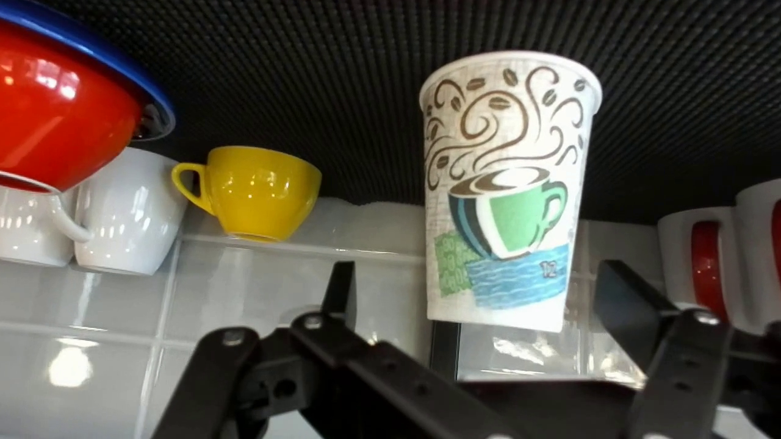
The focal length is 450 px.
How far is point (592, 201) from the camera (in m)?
0.374
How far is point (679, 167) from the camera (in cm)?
28.6
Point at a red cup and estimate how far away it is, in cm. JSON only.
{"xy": [69, 105], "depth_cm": 19.5}
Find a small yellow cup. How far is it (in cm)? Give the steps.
Location: (259, 182)
Edges: (171, 175), (313, 206)
Size in pixels = √((313 - 171)² + (206 - 175)²) = 145 px
Physical size ≈ 11.4 cm
Distance = focal length × physical size / size in pixels = 450 × 11.4 / 145 = 35.4 cm
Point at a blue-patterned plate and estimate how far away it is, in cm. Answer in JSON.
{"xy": [96, 50], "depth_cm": 18.3}
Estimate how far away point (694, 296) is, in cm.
34.5
